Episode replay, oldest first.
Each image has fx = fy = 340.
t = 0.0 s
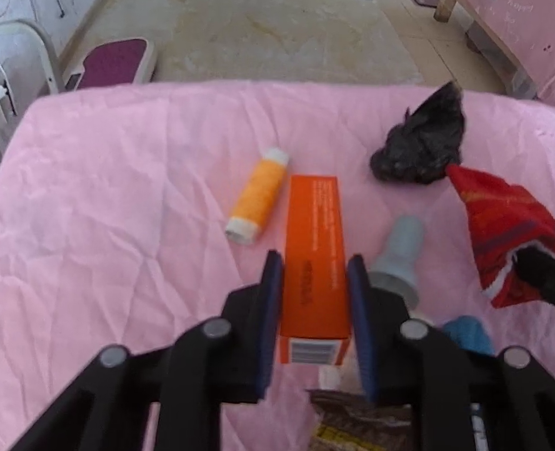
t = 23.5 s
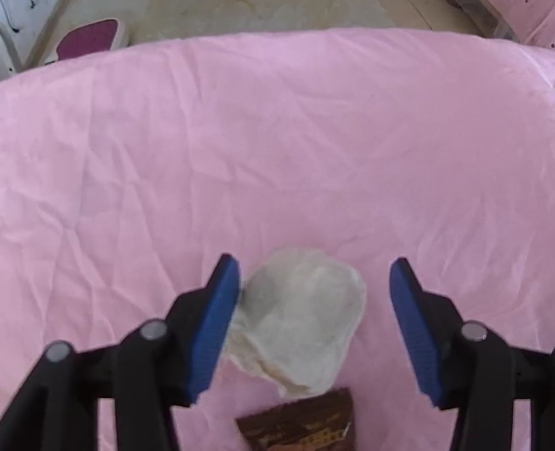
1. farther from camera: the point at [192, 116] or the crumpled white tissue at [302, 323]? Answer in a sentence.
Between the crumpled white tissue at [302, 323] and the point at [192, 116], the one that lies farther from the camera is the point at [192, 116].
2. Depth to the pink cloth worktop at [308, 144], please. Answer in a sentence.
The depth of the pink cloth worktop at [308, 144] is 17.3 cm.
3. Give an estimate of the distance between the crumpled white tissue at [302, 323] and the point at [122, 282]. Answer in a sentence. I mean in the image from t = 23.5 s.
distance from the crumpled white tissue at [302, 323] to the point at [122, 282] is roughly 8.6 cm
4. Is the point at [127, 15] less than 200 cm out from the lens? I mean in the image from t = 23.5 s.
Yep
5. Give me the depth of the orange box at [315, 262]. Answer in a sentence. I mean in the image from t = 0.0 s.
The photo places the orange box at [315, 262] at a depth of 12.7 cm.
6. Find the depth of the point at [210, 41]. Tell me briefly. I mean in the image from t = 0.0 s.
The point at [210, 41] sits 148.1 cm from the camera.
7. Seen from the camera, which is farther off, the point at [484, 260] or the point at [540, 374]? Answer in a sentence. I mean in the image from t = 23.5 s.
Seen from the camera, of the point at [484, 260] and the point at [540, 374] the further one is the point at [484, 260].
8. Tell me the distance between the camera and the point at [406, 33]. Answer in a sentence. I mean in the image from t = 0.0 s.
The z-distance from the camera to the point at [406, 33] is 159.0 cm.
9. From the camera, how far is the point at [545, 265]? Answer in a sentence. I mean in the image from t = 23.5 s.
Looking through the camera, the point at [545, 265] is about 14.3 cm away.
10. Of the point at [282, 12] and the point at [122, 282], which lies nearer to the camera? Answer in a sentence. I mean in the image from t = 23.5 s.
Of the point at [282, 12] and the point at [122, 282], the one in front from the camera's view is the point at [122, 282].
